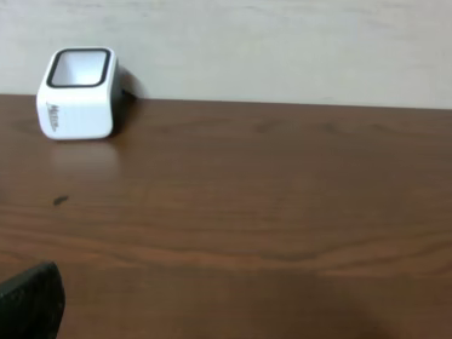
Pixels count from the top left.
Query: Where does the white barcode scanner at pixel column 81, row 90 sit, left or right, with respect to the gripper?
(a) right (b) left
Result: b
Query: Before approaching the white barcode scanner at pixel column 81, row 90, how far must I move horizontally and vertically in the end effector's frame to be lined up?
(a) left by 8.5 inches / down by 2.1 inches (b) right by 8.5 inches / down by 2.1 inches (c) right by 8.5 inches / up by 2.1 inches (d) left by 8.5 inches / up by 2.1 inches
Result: a
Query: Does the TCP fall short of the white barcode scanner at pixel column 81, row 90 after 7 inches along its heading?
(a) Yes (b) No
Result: a
